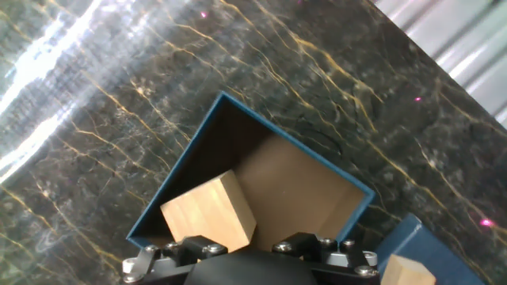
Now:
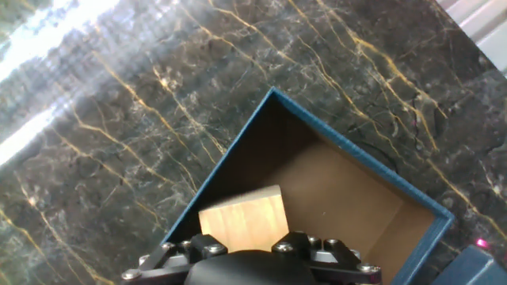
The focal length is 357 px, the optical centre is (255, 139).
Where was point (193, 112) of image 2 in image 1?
[166, 113]
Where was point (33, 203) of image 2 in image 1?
[46, 195]
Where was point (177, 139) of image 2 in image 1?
[155, 137]
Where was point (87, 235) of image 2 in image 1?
[90, 218]
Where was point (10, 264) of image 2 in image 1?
[33, 243]
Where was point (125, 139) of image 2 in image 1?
[113, 140]
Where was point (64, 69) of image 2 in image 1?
[60, 86]
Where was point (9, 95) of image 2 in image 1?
[20, 111]
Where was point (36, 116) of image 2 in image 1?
[42, 126]
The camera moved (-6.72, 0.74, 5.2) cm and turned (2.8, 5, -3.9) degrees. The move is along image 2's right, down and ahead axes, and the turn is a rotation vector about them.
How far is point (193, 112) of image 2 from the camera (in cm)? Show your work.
In image 1: (166, 113)
Lens distortion: small
With the camera's turn undone = (166, 113) rotated by (-2.8, -5, 3.9) degrees = (134, 123)
Parallax in x = 134 − 193 = -59 px
Pixels from centre = 134 − 255 = -121 px
Depth = (focal length × move right − pixels from centre × move ahead) / parallax = (357 × (-6.72) − (-121) × 5.2) / (-59) = (-2399.04 − (-629.2)) / (-59) = -1769.84 / (-59) = 30.0 cm
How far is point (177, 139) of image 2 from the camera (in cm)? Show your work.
In image 1: (155, 137)
Lens distortion: small
With the camera's turn undone = (155, 137) rotated by (-2.8, -5, 3.9) degrees = (120, 147)
Parallax in x = 120 − 177 = -57 px
Pixels from centre = 120 − 255 = -135 px
Depth = (focal length × move right − pixels from centre × move ahead) / parallax = (357 × (-6.72) − (-135) × 5.2) / (-57) = (-2399.04 − (-702)) / (-57) = -1697.04 / (-57) = 29.8 cm
